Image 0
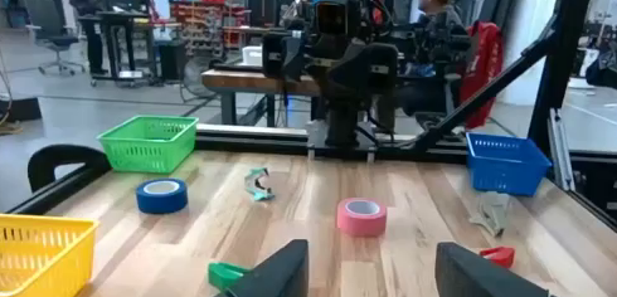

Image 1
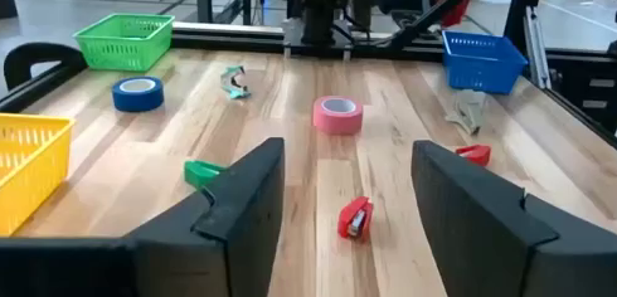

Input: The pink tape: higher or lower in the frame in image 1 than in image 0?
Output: higher
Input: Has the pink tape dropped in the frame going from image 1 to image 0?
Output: yes
